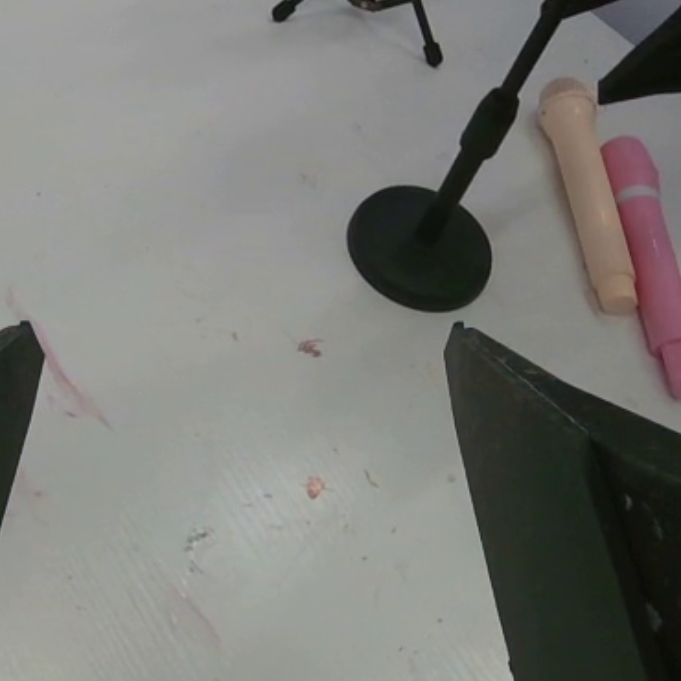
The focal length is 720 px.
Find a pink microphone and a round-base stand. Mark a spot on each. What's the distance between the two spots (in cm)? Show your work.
Pink microphone: pixel (669, 324), depth ≈ 51.0 cm
Round-base stand: pixel (440, 275), depth ≈ 51.4 cm
Gap in the image plane ≈ 16.6 cm
Depth gap = 51.4 - 51.0 = 0.4 cm
Straight-line distance = sqrt(gap in the image plane^2 + depth gap^2) = sqrt(16.6^2 + 0.4^2) = 16.6 cm
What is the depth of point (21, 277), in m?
0.460
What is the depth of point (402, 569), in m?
0.396
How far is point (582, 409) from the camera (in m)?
0.098
